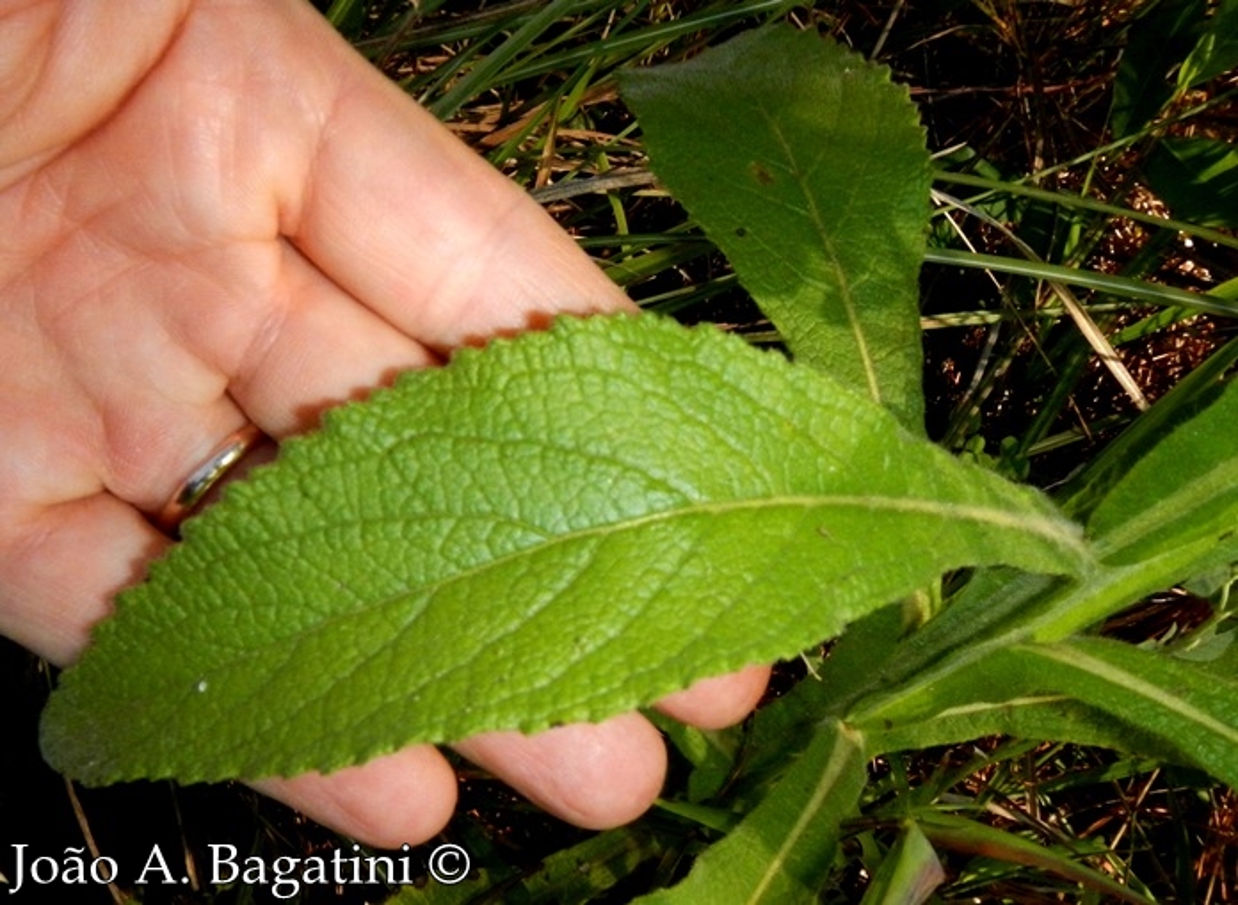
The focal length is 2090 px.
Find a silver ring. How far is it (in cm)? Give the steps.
Position in the image: (207, 477)
Endpoints: (159, 527), (255, 427)
Apparent size = √((255 - 159)² + (527 - 427)²) = 139 px
Real size ≈ 1.8 cm
Distance = focal length × real size / apparent size = 2090 × 1.8 / 139 = 27.1 cm
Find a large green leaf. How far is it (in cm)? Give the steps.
Position in the image: (527, 559)
Endpoints: (64, 680), (1046, 502)
Apparent size = √((1046 - 64)² + (680 - 502)²) = 998 px
Real size ≈ 10.4 cm
Distance = focal length × real size / apparent size = 2090 × 10.4 / 998 = 21.8 cm
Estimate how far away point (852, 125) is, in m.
0.26
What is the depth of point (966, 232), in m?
0.33
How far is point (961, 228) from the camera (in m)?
0.33
